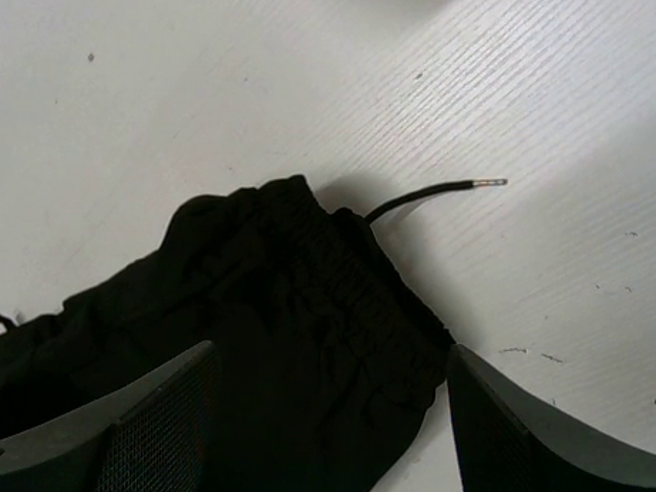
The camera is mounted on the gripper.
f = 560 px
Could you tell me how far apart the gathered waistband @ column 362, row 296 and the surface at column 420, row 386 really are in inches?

approximately 2.5 inches

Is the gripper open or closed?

The gripper is open.

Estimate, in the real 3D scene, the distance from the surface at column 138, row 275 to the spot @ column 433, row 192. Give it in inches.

approximately 7.2 inches

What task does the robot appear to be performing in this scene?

The robot appears to be handling a dark garment or cloth item on a pale surface.

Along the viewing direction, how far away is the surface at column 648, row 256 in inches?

approximately 10.5 inches

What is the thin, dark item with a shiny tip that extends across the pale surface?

A drawstring cord

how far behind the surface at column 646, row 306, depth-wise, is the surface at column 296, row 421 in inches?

approximately 3.5 inches

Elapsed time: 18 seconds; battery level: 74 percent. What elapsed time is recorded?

The recorded elapsed time is 18 seconds.

